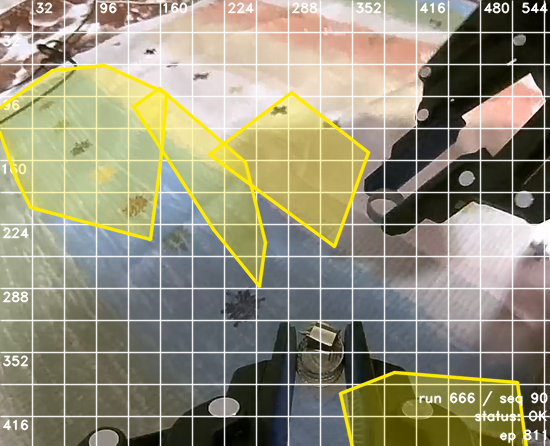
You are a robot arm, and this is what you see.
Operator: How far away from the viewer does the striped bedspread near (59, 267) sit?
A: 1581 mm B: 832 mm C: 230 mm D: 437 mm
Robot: C
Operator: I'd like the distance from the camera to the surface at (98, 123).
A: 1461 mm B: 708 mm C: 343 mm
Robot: C
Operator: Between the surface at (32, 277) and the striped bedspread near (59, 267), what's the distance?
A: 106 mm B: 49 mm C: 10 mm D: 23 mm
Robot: D
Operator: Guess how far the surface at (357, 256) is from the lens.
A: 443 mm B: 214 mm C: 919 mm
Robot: B
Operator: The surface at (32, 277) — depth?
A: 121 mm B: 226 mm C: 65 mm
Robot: B
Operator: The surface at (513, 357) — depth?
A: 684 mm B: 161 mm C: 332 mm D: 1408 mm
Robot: B
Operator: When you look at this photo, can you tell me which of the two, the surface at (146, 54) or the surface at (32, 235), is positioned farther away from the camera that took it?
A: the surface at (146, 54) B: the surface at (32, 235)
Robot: A
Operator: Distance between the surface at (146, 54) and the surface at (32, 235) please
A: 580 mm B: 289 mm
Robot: B
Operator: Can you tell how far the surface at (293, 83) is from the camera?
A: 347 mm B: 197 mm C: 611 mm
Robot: A
